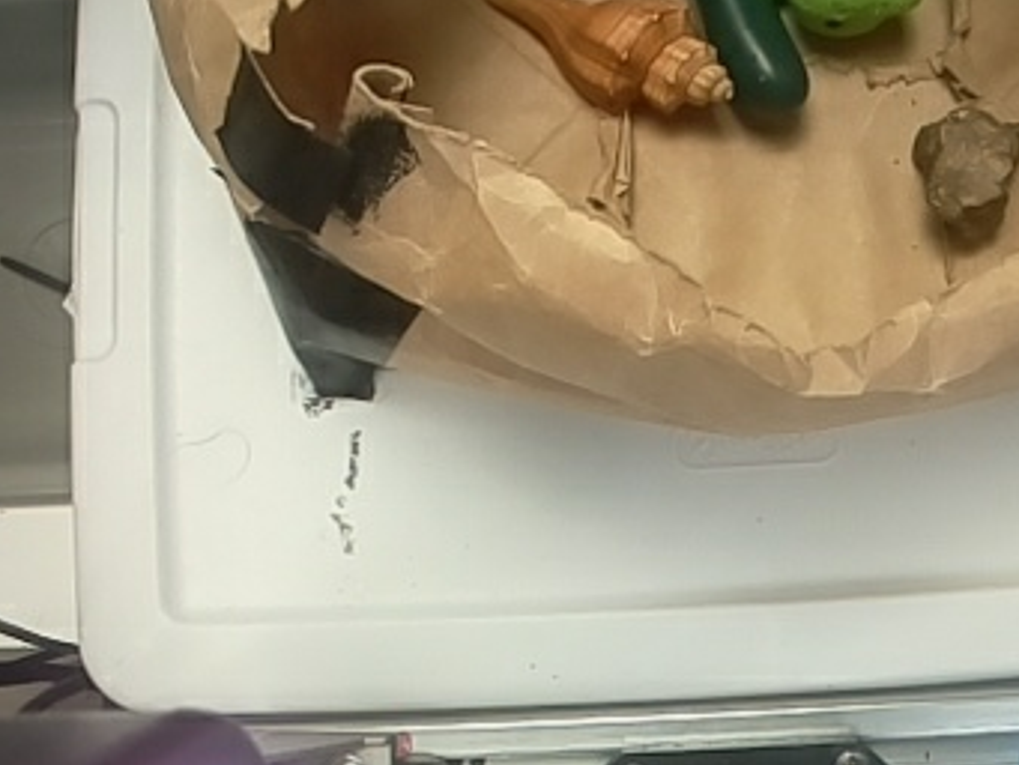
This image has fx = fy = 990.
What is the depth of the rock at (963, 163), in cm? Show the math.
Real size ~ 3.4 cm
Endpoints: (939, 226), (984, 109)
Size in the image = sqrt((984 - 939)**2 + (226 - 109)**2) = 125 px
Depth = focal length * real size / size in the image = 990 * 3.4 / 125 = 26.9 cm
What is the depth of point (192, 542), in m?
0.29
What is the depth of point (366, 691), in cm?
28.6
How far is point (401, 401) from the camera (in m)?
0.29
